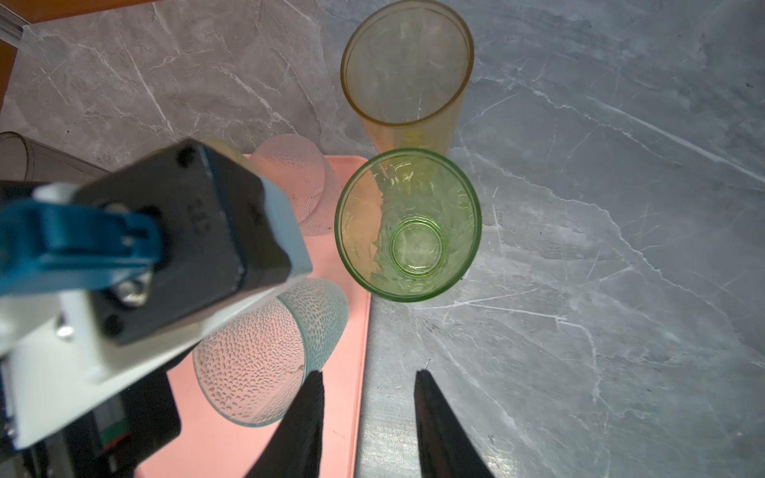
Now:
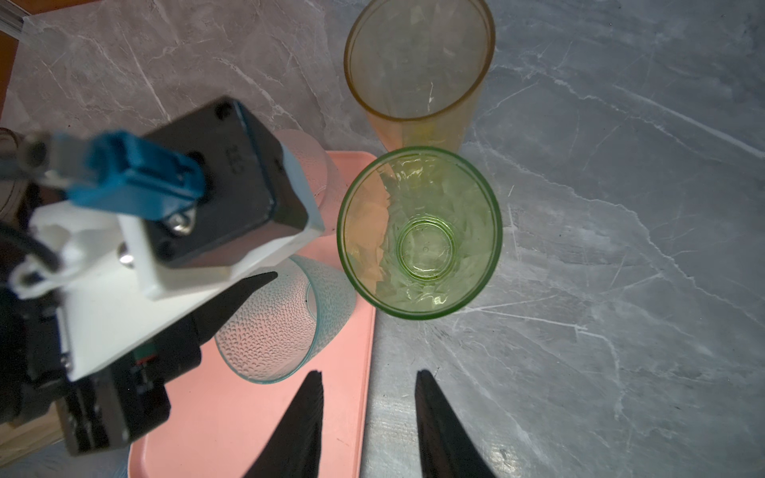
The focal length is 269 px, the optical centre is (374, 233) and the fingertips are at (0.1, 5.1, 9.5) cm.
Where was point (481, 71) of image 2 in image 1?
[462, 82]
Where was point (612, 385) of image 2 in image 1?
[590, 371]
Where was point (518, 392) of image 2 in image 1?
[505, 380]
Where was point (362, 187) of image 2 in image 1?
[357, 185]
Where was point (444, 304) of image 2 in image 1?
[430, 293]
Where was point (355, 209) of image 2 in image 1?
[351, 206]
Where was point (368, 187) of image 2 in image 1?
[363, 185]
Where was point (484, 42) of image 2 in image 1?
[465, 56]
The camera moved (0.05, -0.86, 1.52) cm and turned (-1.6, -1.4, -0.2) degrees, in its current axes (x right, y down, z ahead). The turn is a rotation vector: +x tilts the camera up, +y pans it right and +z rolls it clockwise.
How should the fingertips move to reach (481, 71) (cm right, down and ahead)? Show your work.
Same point in image 1: (462, 82)
Lens distortion: small
Corrected for the turn = (462, 82) rotated by (1.6, 1.4, 0.2) degrees = (471, 71)
Parallax in x = 471 − 481 = -10 px
Pixels from centre = 471 − 374 = 97 px
Depth = (focal length × move right − pixels from centre × move ahead) ÷ parallax = (269 × 0.05 − 97 × 1.52) ÷ (-10) = (13.45 − 147.44) ÷ (-10) = -133.99 ÷ (-10) = 13.4 cm
Right of the camera ≈ 5.3 cm
Down from the camera ≈ -7.5 cm
From the fingertips = (right, down, depth) − fingertips = (5.3, -7.5, 13.4) − (0.1, 5.1, 9.5) = (5.2, -12.6, 3.9) cm
If I closed now, would that point be between the fingertips? no
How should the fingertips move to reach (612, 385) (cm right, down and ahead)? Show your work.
Same point in image 1: (590, 371)
Lens distortion: small
Corrected for the turn = (590, 371) rotated by (1.6, 1.4, 0.2) degrees = (597, 365)
Parallax in y = 365 − 385 = -20 px
Pixels from centre = 365 − 233 = 132 px
Depth = (focal length × move down − pixels from centre × move ahead) ÷ parallax = (269 × (-0.86) − 132 × 1.52) ÷ (-20) = (-231.34 − 200.64) ÷ (-20) = -431.98 ÷ (-20) = 21.6 cm
Right of the camera ≈ 19.2 cm
Down from the camera ≈ 11.4 cm
From the fingertips = (right, down, depth) − fingertips = (19.2, 11.4, 21.6) − (0.1, 5.1, 9.5) = (19.1, 6.3, 12.1) cm
If I closed now, would that point be between the fingertips? no
